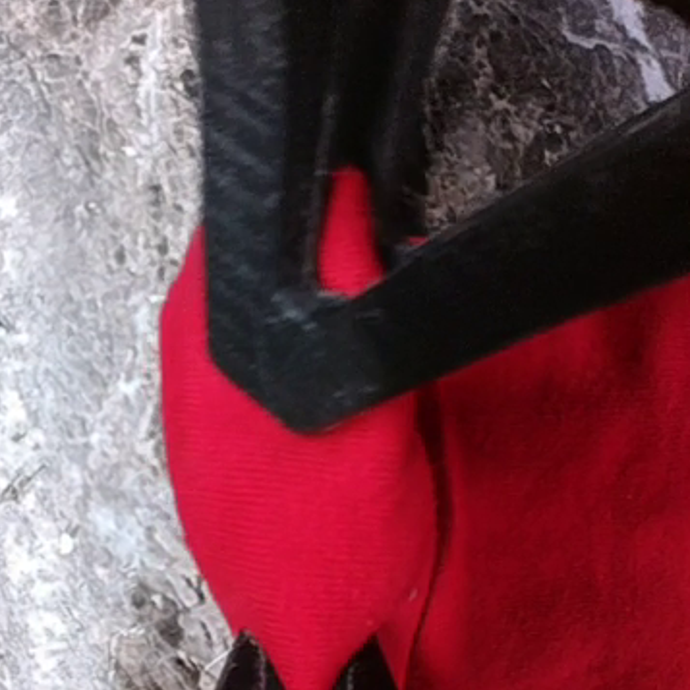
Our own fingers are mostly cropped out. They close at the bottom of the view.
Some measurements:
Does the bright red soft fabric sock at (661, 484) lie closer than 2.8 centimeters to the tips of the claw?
no
